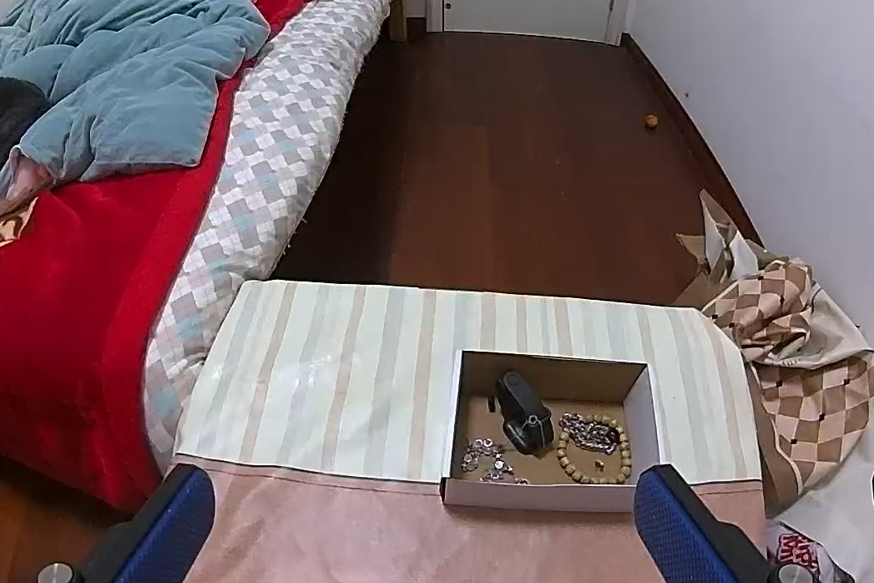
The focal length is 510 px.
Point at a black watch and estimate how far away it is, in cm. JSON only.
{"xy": [518, 410], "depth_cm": 43.2}
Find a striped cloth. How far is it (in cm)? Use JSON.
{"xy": [333, 369], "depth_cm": 50.8}
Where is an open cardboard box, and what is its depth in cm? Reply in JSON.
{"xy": [546, 489], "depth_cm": 36.6}
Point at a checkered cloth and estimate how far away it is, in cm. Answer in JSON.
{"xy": [784, 360], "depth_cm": 73.7}
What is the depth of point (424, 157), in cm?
147.5
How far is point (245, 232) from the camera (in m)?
0.623
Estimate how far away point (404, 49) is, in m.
1.998
